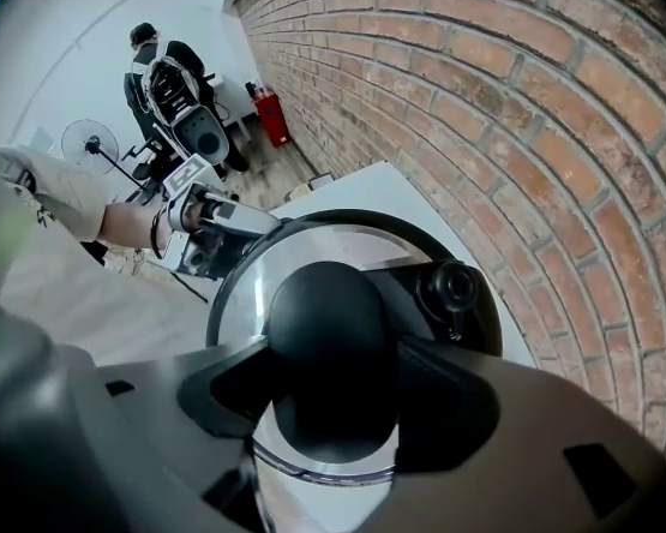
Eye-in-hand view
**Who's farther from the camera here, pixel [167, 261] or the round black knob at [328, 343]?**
That would be pixel [167, 261].

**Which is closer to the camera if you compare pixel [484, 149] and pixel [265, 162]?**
Pixel [484, 149] is nearer the lens.

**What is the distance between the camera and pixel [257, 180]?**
152.1 centimeters from the camera.

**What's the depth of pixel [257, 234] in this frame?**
Around 17.7 centimeters.

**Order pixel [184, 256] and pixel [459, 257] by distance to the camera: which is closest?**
Pixel [184, 256] is the nearer one.

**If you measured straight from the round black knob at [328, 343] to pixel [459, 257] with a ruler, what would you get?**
38.0 centimeters or so.

